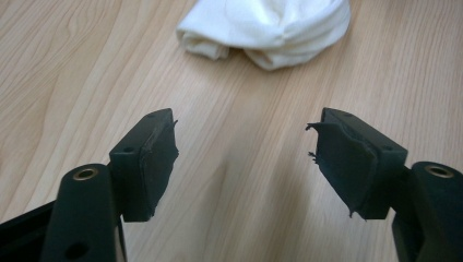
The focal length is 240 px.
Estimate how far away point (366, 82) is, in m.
0.144
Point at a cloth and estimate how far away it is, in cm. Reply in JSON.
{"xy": [273, 27], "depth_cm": 12.5}
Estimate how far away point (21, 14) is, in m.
0.193
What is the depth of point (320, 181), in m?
0.124
